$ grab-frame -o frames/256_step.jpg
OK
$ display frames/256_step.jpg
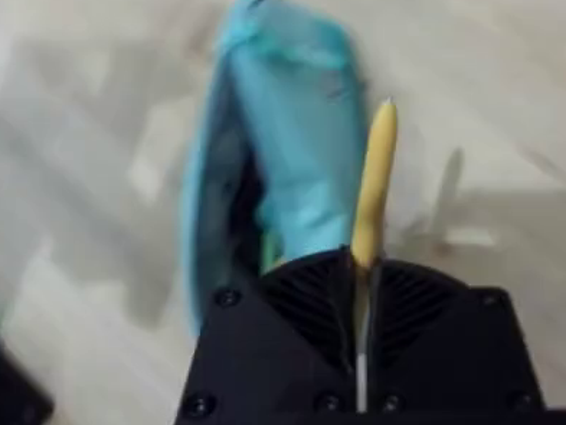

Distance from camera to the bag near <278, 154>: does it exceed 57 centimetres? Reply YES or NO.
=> NO
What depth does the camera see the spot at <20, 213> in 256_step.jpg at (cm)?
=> 45 centimetres
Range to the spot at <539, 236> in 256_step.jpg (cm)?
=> 32 centimetres
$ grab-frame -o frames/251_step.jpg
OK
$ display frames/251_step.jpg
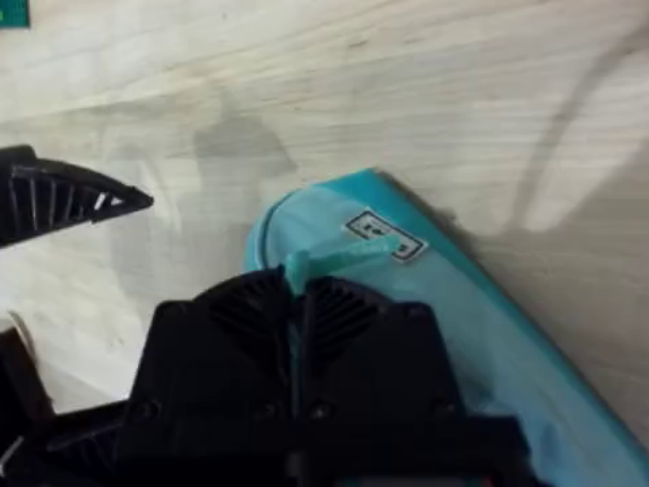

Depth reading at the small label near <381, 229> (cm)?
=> 23 centimetres
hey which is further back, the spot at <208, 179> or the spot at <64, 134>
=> the spot at <64, 134>
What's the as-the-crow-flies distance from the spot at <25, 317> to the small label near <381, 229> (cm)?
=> 52 centimetres
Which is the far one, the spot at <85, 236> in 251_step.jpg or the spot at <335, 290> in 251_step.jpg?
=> the spot at <85, 236> in 251_step.jpg
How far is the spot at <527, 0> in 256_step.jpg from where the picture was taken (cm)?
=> 32 centimetres
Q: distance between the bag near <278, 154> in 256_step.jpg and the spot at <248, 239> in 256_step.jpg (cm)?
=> 8 centimetres
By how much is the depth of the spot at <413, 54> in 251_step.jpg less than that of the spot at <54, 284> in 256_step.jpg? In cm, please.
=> 20 centimetres
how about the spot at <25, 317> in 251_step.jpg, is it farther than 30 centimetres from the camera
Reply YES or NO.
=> YES
